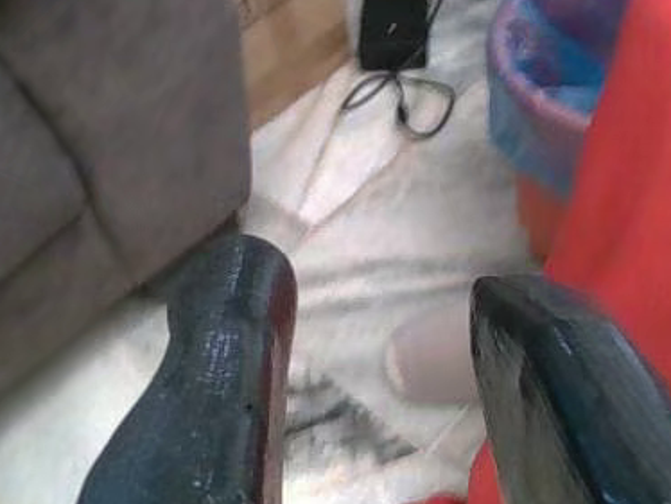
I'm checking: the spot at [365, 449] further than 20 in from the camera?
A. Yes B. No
A
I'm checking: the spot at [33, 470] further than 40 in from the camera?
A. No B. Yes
A
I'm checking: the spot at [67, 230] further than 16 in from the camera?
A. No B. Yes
B
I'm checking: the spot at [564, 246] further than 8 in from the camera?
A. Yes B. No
A
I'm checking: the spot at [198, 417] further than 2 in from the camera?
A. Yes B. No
A
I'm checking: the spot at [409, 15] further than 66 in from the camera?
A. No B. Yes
A
